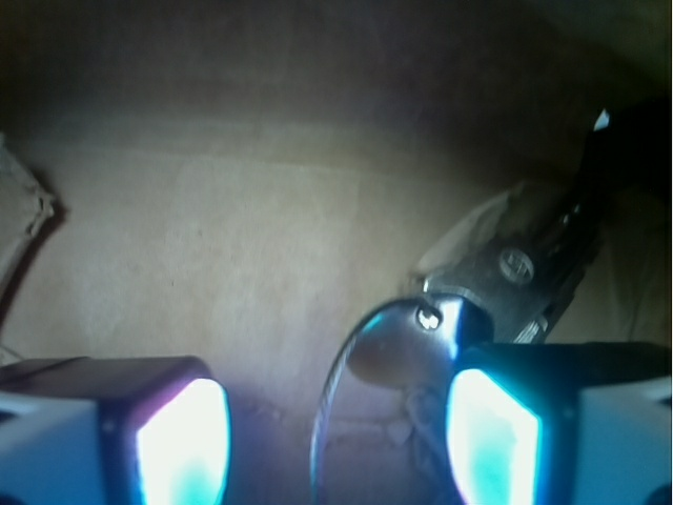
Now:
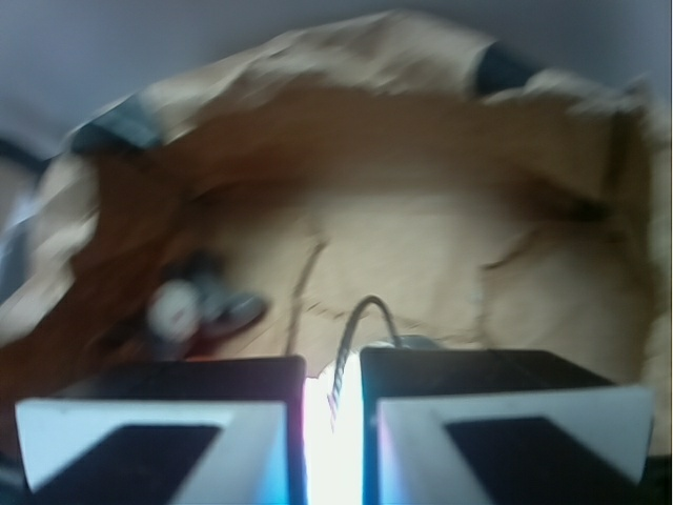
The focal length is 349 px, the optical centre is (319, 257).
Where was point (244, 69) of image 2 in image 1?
out of view
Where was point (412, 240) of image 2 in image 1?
[262, 212]
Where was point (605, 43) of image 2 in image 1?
out of view
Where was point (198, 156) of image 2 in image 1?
out of view
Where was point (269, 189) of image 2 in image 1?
out of view
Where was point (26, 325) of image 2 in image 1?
out of view
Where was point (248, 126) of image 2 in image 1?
out of view
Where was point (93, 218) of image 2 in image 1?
out of view
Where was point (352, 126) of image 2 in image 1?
out of view
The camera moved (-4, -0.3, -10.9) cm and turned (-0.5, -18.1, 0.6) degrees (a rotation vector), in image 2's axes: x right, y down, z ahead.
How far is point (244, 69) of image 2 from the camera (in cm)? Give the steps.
Same point in image 1: out of view, so can't triangulate
Depth ≈ 12.6 cm
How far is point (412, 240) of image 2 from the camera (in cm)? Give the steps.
Same point in image 1: (262, 212)
Lens distortion: small
With the camera's turn undone = (262, 212) rotated by (0.5, 18.1, -0.6) degrees = (373, 209)
Disparity in x = 373 − 412 = -39 px
Pixels from centre = 373 − 319 = 54 px
Depth = (focal length × move right − pixels from centre × move ahead) / disparity = (349 × (-4) − 54 × (-10.9)) / (-39) = (-1396 − (-588.6)) / (-39) = -807.4 / (-39) = 20.7 cm
